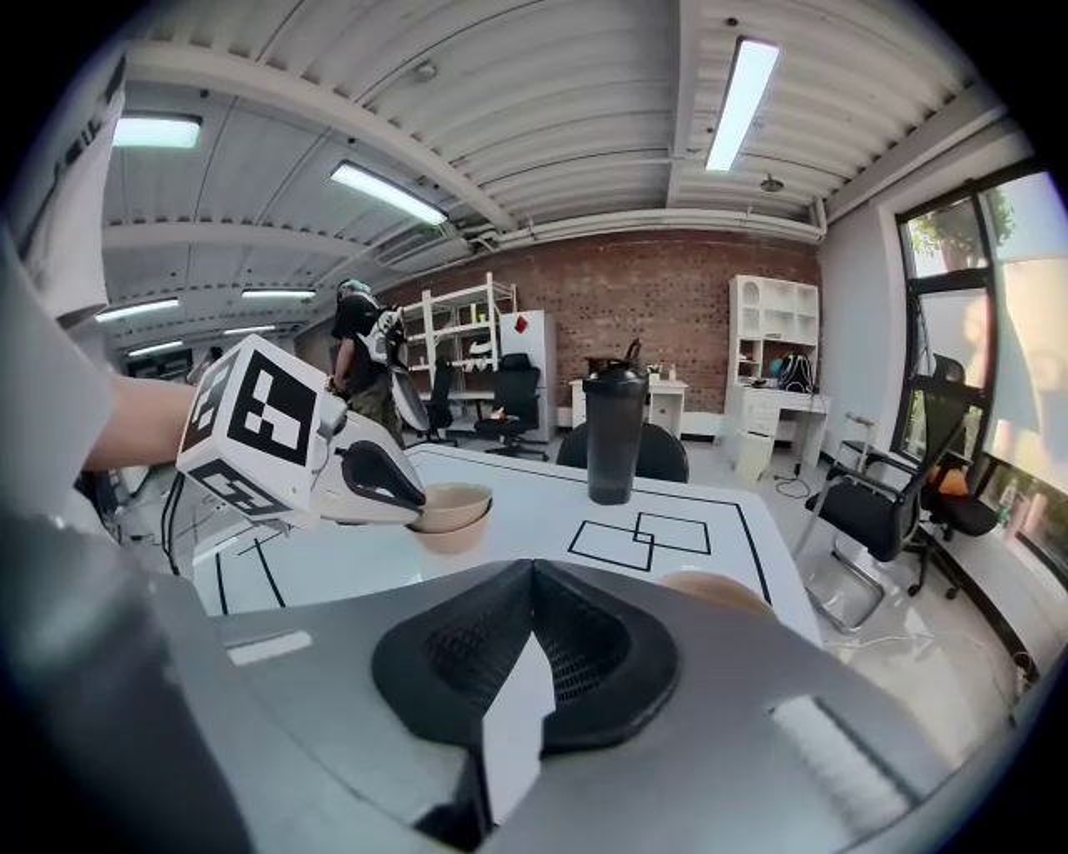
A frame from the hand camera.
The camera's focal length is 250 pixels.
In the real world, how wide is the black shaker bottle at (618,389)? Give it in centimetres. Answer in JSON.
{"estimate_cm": 7.3}

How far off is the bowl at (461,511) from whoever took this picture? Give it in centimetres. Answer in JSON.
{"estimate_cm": 25.3}

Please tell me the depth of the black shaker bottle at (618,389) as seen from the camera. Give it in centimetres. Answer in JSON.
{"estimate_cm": 31.2}

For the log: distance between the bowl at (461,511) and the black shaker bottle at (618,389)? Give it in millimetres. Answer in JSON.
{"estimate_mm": 237}

